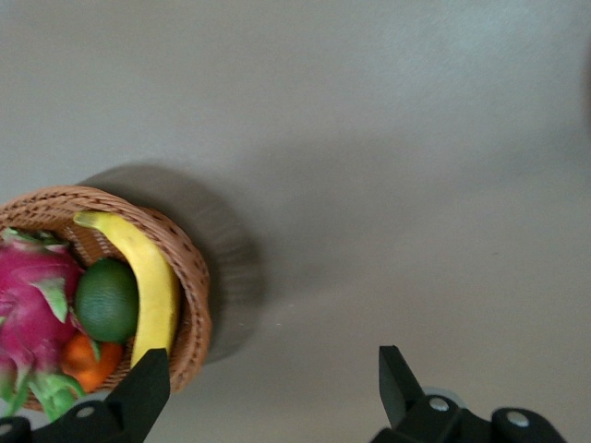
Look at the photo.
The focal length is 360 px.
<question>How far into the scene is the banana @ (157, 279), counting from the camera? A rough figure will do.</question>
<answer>34 centimetres</answer>
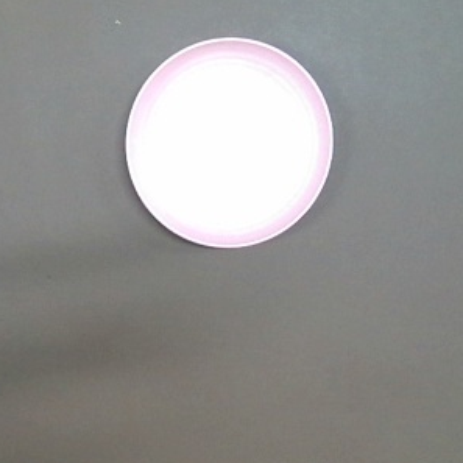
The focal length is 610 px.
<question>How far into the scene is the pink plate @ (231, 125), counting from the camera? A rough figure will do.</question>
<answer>58 centimetres</answer>
